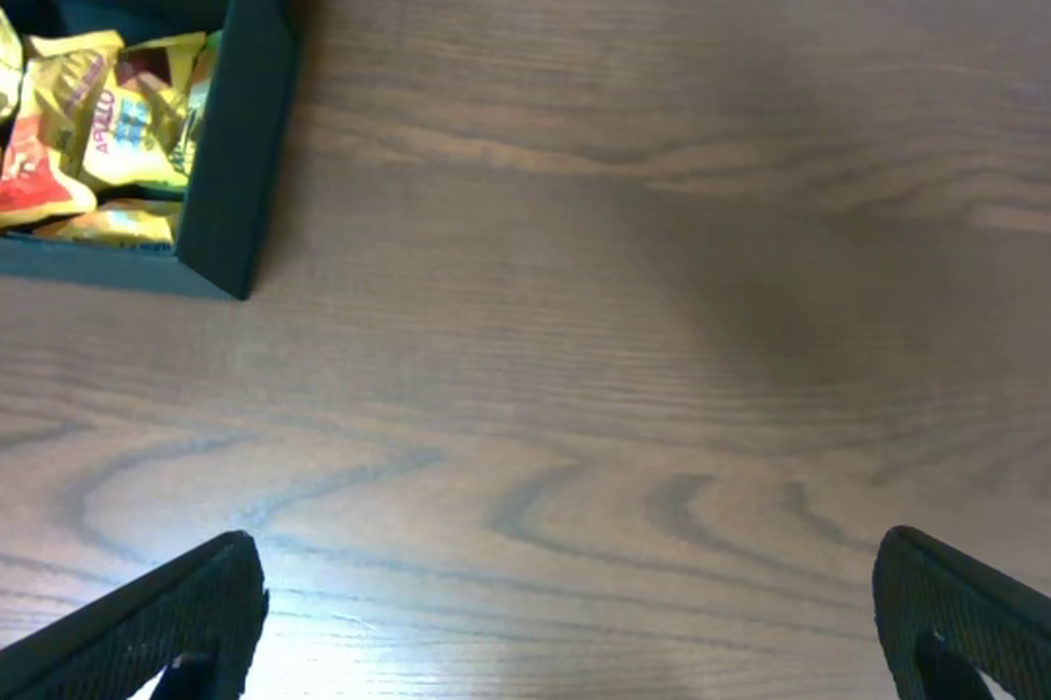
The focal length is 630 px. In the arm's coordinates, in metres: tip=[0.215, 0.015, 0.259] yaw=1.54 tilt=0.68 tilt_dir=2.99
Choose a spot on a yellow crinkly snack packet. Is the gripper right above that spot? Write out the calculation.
Yellow crinkly snack packet: pixel (39, 193)
Going straight down, the gripper lands at: (515, 525)
Error right in the image ≈ -0.257 m
Error up in the image ≈ 0.171 m
Image right, in the arm's axes = (cos(yaw), sin(yaw)) = (cos(1.54), sin(1.54)) = (0.031, 1.000)
Image up, in the arm's axes = (-sin(yaw), cos(yaw)) = (-1.000, 0.031)
Move = error right × image right + error up × image up = -0.257 × (0.031, 1.000) + 0.171 × (-1.000, 0.031) = (-0.179, -0.252) m
Target = tip + move = (0.215, 0.015) + (-0.179, -0.252) = (0.036, -0.237) m
Length of the move = √((-0.179)² + (-0.252)²) = 0.309 m
Lined up (within 0.02 m)? 0.309 ≥ 0.02, so no
